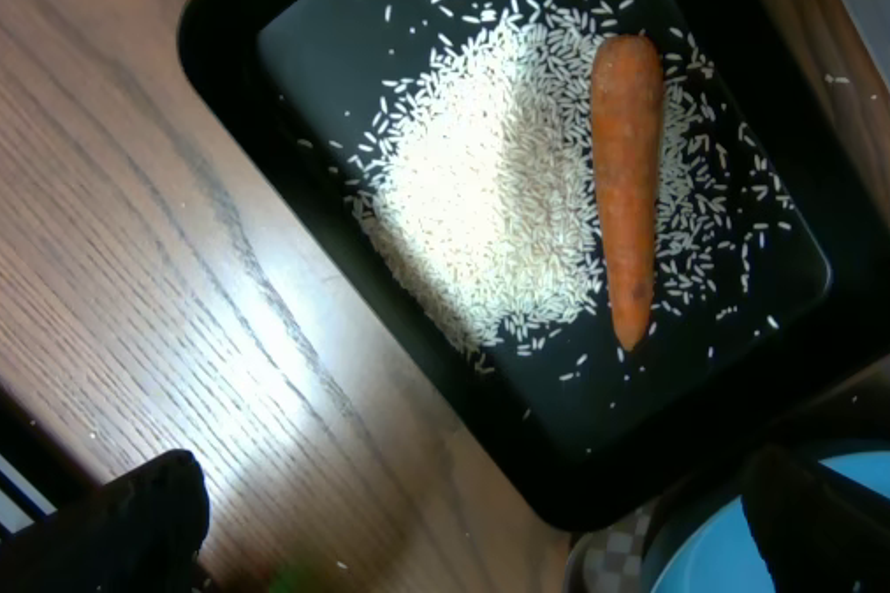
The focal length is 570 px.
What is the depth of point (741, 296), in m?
0.269
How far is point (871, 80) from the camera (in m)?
0.248
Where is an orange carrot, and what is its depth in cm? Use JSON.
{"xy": [628, 67], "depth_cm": 21.6}
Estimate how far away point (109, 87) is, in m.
0.243
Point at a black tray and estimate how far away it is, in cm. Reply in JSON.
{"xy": [287, 41], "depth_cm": 23.8}
